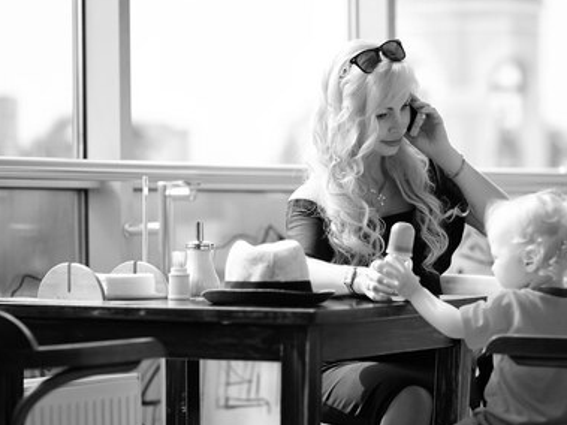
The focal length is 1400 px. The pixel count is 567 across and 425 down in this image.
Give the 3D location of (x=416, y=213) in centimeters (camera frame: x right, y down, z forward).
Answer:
(31, 0, 328)

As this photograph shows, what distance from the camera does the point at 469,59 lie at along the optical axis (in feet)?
17.0

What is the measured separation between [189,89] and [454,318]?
5.99 feet

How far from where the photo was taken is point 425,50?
4.93 metres

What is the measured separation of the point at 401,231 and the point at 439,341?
0.27 m

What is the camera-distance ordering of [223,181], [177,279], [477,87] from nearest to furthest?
1. [177,279]
2. [223,181]
3. [477,87]

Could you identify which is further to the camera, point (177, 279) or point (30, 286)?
point (30, 286)

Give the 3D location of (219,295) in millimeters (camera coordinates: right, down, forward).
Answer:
(-116, 150, 2532)

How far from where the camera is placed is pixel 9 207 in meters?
3.68

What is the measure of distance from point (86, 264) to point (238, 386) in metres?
0.64

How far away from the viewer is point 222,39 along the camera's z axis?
14.0 ft

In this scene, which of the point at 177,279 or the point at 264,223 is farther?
the point at 264,223

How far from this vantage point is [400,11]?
4.86 m

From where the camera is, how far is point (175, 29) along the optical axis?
4.13 m

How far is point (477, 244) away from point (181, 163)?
1.34 meters

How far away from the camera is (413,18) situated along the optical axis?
4.92m

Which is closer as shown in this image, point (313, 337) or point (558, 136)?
point (313, 337)

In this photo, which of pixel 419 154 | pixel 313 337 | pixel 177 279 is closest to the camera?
pixel 313 337

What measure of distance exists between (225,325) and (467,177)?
1149 millimetres

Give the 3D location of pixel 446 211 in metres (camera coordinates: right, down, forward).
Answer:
(0.39, 0.00, 3.36)

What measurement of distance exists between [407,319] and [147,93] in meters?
1.62

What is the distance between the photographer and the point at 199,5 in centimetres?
419

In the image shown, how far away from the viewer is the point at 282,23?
4416 millimetres
